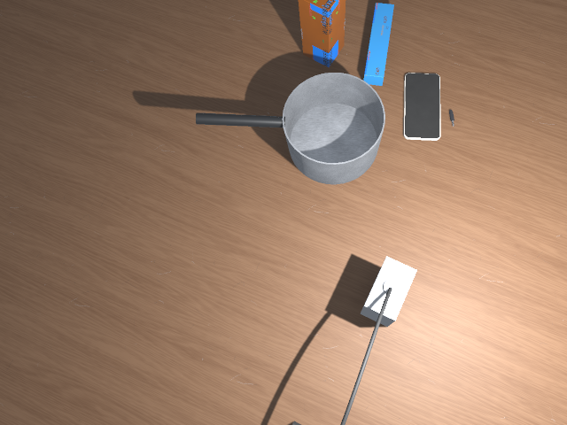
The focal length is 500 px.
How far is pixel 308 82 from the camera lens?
1.003m

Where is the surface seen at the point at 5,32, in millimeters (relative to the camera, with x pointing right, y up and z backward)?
(-679, 441, -1243)

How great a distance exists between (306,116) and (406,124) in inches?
8.50

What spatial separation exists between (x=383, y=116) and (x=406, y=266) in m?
0.304

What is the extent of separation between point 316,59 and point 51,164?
636mm

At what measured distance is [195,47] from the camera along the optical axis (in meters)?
1.180

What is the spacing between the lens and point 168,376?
3.147 ft

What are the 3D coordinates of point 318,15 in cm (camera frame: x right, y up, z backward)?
(7.0, 39.0, -98.1)

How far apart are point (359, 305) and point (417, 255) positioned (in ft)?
0.505

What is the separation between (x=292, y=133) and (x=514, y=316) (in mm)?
580

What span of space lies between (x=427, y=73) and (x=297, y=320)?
0.608 m

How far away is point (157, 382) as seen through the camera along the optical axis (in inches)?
37.72

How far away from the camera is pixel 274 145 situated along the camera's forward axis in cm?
108.4

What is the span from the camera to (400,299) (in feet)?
2.729

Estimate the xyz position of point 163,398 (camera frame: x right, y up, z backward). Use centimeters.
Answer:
(-22.6, -35.2, -94.8)

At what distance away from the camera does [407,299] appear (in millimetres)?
959

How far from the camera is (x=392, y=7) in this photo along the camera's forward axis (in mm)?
1121

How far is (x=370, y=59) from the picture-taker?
1.086m
